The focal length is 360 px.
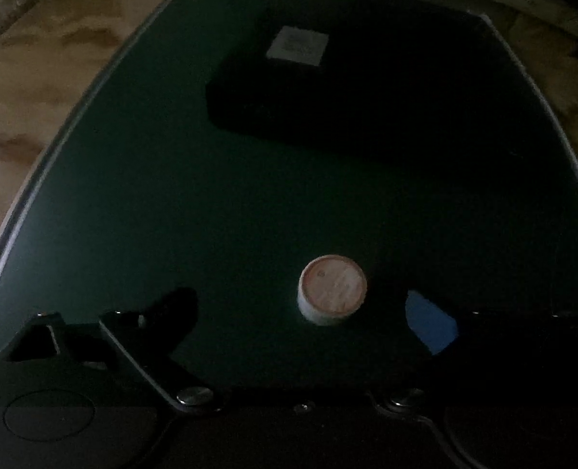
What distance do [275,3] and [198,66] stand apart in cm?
19.8

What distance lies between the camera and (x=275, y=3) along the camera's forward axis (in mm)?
449

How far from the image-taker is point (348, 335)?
0.720ft

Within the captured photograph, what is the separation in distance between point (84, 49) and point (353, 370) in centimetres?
50.4

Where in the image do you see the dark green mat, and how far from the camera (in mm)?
(197, 193), 268 mm

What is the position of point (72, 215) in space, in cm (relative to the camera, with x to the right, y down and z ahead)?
(-17.3, -1.2, 25.0)

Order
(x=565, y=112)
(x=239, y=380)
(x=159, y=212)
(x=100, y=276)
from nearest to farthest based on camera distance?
1. (x=239, y=380)
2. (x=100, y=276)
3. (x=159, y=212)
4. (x=565, y=112)

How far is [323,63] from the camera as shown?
28.9 cm

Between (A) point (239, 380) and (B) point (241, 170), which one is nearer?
(A) point (239, 380)

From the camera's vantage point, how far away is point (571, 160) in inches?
12.58

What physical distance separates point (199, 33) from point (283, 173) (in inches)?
9.98

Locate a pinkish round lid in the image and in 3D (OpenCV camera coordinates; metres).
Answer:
(332, 290), at (0.025, 0.033, 0.210)

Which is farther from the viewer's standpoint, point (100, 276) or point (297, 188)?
point (297, 188)

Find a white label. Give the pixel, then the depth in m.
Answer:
[298,46], 0.300 m

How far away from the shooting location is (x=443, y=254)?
0.253m

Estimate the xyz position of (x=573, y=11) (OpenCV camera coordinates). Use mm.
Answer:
(1574, -1195, 1223)

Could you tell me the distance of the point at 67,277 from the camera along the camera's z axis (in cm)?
22.5

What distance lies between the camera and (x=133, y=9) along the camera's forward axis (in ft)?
1.514

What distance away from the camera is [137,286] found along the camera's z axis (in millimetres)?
227

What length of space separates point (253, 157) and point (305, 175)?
46mm
